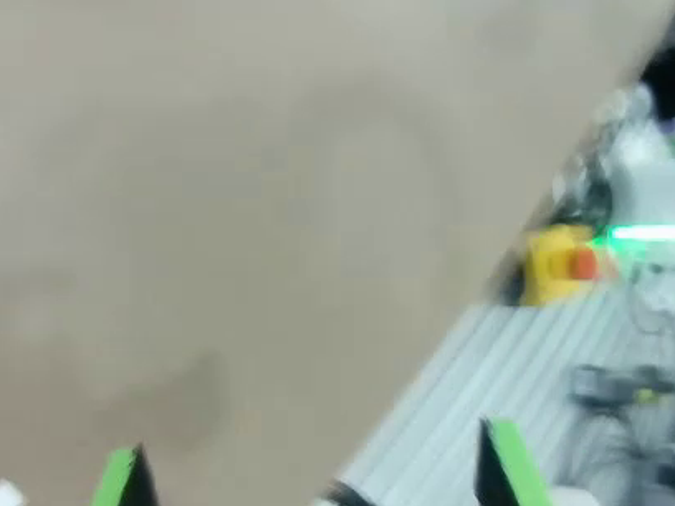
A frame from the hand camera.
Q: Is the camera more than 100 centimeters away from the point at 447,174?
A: nope
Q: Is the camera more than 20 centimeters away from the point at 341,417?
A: yep
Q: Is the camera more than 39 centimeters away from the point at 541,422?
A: yep
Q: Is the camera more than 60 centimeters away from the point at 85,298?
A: nope
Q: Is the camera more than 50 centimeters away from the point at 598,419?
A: yep
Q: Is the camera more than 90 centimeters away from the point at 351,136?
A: nope
